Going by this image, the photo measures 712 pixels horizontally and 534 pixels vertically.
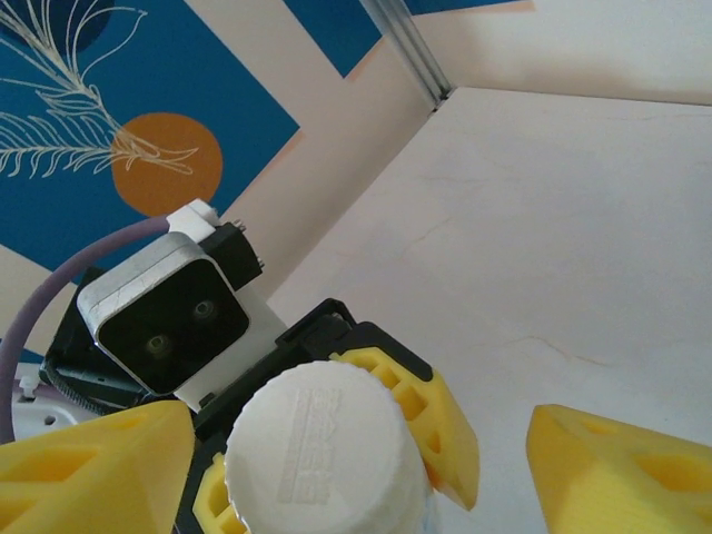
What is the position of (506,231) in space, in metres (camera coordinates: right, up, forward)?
(0.175, 0.040, 0.500)

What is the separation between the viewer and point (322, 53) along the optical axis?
69.1 centimetres

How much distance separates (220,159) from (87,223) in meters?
0.21

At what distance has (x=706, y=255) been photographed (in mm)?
356

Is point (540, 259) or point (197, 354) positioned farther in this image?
point (540, 259)

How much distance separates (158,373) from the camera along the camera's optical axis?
144mm

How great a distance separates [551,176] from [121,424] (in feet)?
1.72

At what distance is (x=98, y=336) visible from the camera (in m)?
0.13

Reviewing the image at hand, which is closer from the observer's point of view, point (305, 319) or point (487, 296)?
point (305, 319)

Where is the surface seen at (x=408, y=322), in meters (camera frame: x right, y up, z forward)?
(0.064, -0.065, 0.512)

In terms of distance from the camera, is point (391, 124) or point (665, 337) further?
point (391, 124)

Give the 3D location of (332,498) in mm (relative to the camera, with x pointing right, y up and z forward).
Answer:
(-4, -44, 82)

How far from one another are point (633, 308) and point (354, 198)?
53.3 cm

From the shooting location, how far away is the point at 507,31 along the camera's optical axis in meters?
0.57

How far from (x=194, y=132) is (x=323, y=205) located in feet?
0.82

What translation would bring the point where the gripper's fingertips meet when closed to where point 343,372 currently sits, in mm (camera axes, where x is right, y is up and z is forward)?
(-4, 9, 7)

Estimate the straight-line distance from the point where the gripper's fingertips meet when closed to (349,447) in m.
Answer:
0.007

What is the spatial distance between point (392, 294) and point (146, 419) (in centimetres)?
48.3

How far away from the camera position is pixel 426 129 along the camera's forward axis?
72.6 cm

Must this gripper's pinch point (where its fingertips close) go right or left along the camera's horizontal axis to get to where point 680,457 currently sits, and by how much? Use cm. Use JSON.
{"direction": "right", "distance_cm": 5.1}

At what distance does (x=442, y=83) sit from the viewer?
78.1 centimetres

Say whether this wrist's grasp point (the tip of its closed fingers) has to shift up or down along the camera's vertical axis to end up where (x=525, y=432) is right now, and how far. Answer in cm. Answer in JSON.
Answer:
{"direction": "down", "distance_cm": 10.5}

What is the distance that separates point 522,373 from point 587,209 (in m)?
0.19

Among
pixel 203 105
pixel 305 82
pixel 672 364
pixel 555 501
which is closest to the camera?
pixel 555 501

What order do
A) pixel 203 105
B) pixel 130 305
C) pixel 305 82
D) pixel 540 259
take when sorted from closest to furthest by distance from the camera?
pixel 130 305 < pixel 540 259 < pixel 203 105 < pixel 305 82

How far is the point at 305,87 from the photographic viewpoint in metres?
0.70

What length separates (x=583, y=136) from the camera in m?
0.51
